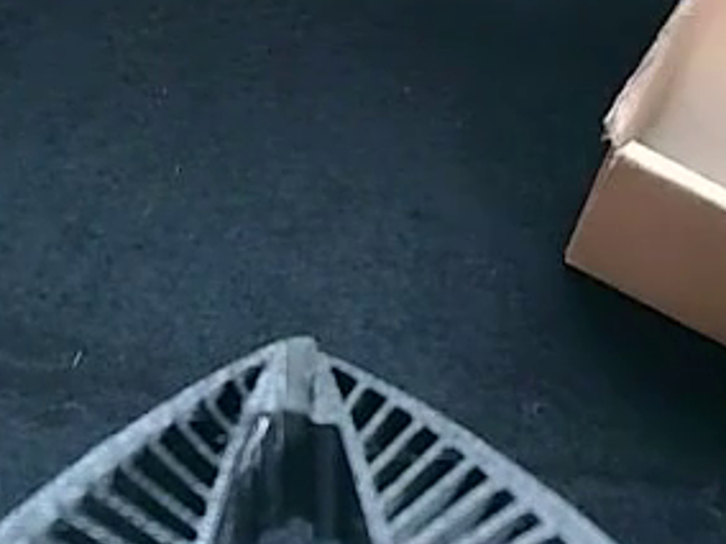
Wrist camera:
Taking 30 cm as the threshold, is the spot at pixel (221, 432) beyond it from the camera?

No

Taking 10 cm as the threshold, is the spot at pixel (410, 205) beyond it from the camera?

Yes

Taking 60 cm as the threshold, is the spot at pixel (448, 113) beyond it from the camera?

No

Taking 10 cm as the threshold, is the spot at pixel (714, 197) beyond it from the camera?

Yes

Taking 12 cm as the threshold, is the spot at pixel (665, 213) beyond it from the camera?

Yes

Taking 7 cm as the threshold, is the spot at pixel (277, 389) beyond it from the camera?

Yes

